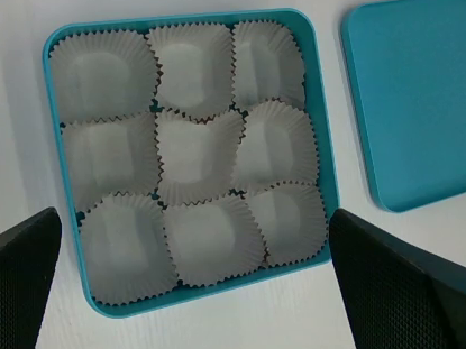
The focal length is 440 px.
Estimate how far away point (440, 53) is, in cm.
40.7
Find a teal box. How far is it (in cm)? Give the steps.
Location: (328, 165)
Opposite edges: (173, 16), (216, 292)
Apparent size = sqrt((216 - 173)^2 + (292 - 16)^2) = 279 px
Actual size: about 19.0 cm
Depth = focal length * actual size / apparent size = 440 * 19.0 / 279 = 30.0 cm
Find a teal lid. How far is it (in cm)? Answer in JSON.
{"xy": [433, 98], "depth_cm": 40.5}
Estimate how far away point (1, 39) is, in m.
0.30
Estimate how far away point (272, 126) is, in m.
0.35
